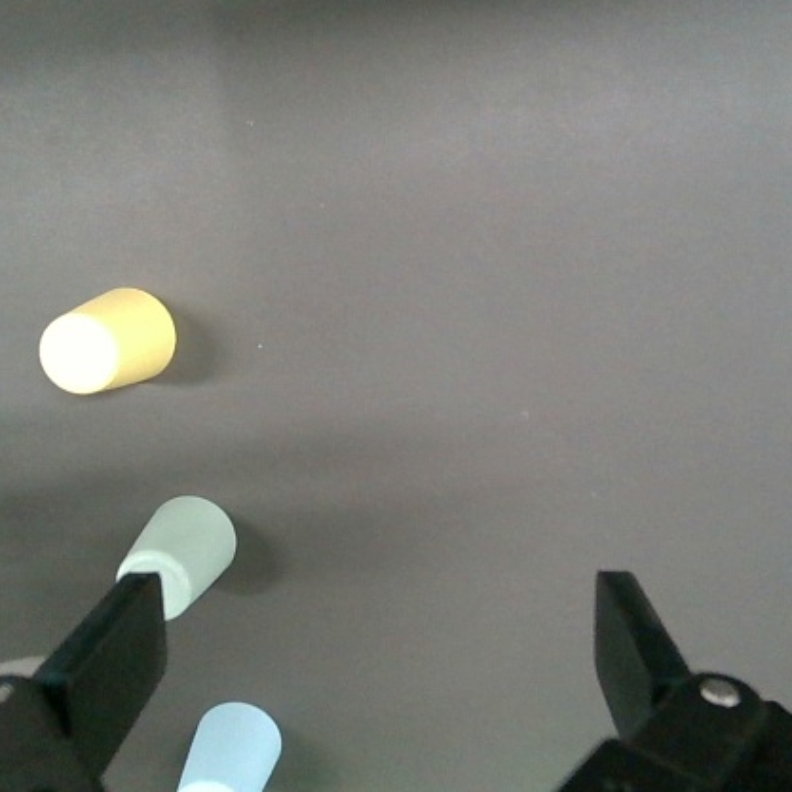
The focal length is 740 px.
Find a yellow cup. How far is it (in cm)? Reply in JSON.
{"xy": [111, 344], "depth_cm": 50.6}
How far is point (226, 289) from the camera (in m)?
0.579
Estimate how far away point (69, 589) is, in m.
0.630
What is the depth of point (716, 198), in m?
0.551
